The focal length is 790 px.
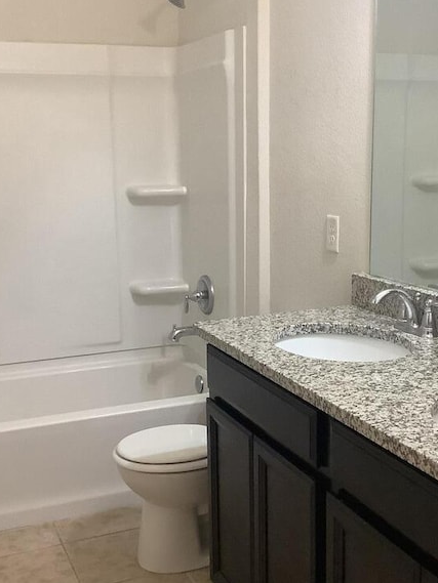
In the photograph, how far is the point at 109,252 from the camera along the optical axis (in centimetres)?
359

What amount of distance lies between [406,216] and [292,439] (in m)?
0.79

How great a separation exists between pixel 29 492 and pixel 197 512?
689 mm

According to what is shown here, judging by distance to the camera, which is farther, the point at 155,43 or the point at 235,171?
the point at 155,43

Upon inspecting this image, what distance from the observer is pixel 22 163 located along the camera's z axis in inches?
133

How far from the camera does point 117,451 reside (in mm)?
2546

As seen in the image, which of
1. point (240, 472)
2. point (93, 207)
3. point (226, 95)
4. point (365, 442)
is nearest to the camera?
point (365, 442)

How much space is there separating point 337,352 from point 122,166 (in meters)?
1.80

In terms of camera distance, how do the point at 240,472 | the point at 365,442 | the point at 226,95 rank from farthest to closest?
1. the point at 226,95
2. the point at 240,472
3. the point at 365,442

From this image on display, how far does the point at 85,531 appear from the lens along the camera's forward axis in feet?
9.30

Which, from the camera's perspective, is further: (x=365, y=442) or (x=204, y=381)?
(x=204, y=381)

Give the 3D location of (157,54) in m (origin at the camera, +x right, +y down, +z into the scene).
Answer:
(-0.27, -1.06, 3.51)

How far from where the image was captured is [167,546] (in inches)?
100

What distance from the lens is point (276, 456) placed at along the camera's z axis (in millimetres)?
1809

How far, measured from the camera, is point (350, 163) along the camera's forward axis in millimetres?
2360

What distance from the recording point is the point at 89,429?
2.91 metres

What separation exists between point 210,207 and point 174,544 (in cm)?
138

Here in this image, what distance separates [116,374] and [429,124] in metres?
2.01

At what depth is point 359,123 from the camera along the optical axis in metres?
2.31

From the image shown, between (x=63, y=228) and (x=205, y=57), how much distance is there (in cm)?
98

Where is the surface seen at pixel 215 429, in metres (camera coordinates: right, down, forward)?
(-0.01, 0.38, 2.15)

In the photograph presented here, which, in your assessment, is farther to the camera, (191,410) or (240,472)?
(191,410)

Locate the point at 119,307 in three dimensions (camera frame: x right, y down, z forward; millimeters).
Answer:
(-460, 76, 3634)
